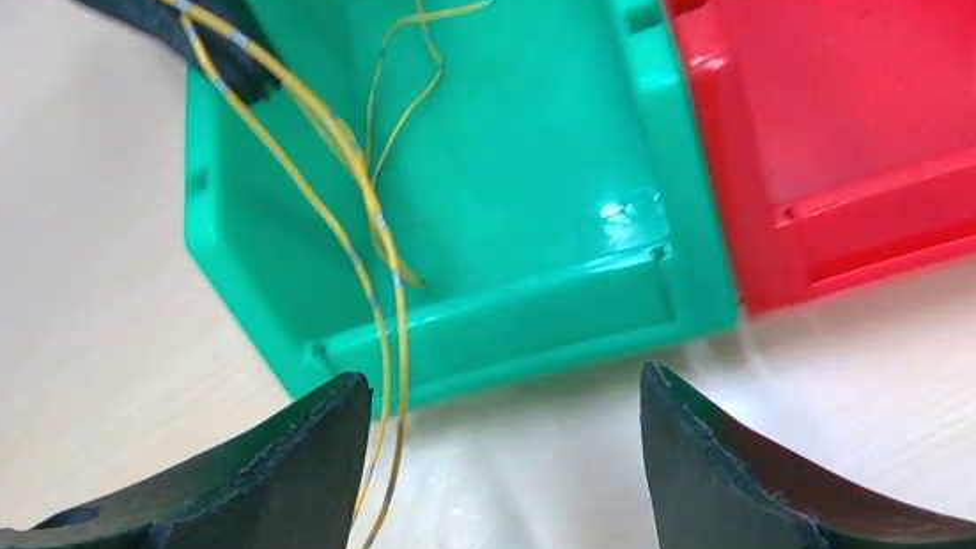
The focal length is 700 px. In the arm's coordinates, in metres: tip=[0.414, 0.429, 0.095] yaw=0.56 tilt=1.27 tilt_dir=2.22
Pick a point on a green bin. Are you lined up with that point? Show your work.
Green bin: pixel (546, 195)
Spot straight below the gripper: (569, 435)
Gap right in the picture ≈ -0.003 m
Gap up in the picture ≈ 0.076 m
Picture right, in the arm's axes = (cos(yaw), sin(yaw)) = (cos(0.56), sin(0.56)) = (0.847, 0.531)
Picture up, in the arm's axes = (-sin(yaw), cos(yaw)) = (-0.531, 0.847)
Move = gap right × picture right + gap up × picture up = -0.003 × (0.847, 0.531) + 0.076 × (-0.531, 0.847) = (-0.043, 0.063) m
New position = tip + move = (0.414, 0.429) + (-0.043, 0.063) = (0.371, 0.492) m
Distance to move = √((-0.043)² + 0.063²) = 0.076 m
Lined up (within 0.02 m)? 0.076 ≥ 0.02, so no
